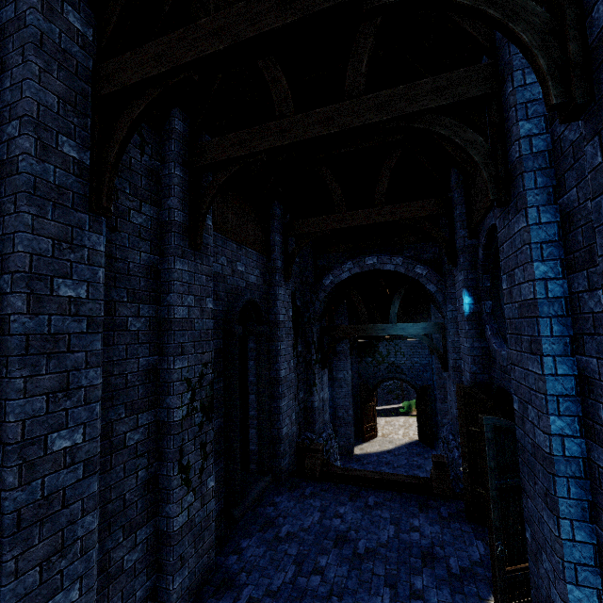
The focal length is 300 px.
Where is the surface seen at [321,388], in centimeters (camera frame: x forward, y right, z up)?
(1161, 78, -336)

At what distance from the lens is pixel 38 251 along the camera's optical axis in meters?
2.84

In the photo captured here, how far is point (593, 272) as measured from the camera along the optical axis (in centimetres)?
250

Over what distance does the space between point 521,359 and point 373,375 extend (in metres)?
16.5

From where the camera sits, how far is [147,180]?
4.50m

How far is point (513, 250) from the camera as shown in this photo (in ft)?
11.2

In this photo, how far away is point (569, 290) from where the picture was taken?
2879 millimetres

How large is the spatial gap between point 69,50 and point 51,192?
1636 millimetres

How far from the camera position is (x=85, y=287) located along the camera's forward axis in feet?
10.6

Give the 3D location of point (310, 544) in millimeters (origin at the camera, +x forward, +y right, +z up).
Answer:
(5512, 164, -4435)

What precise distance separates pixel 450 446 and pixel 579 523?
7200mm

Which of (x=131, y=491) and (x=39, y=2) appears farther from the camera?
(x=131, y=491)

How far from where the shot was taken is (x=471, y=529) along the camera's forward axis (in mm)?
5742

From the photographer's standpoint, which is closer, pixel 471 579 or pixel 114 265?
pixel 114 265

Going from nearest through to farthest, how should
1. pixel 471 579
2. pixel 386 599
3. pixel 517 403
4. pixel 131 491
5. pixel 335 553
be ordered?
pixel 517 403 → pixel 131 491 → pixel 386 599 → pixel 471 579 → pixel 335 553

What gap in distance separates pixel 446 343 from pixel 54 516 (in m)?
10.4

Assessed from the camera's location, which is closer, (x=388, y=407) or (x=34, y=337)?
(x=34, y=337)

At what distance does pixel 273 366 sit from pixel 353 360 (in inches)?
478

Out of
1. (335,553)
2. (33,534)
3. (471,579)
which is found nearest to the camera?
(33,534)

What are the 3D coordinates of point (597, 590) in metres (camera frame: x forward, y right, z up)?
(2.68, 2.63, -2.56)

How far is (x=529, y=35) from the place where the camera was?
6.77 ft

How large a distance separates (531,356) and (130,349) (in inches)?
188

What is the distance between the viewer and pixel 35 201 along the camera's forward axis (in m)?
2.84
